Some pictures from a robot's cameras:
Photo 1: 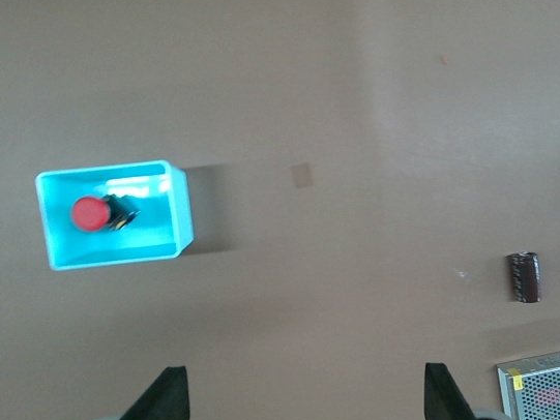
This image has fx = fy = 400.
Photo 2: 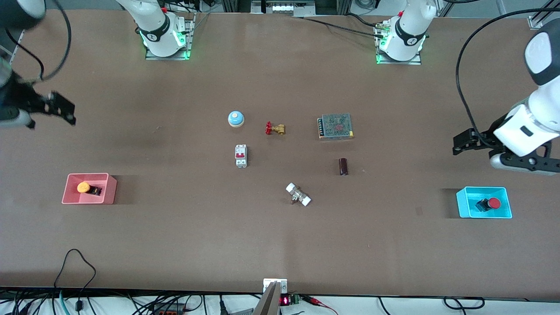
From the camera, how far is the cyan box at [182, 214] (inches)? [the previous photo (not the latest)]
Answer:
About 18.7 in
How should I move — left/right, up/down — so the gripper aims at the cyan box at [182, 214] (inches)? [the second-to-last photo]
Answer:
Left: 6.7 in, then up: 1.7 in
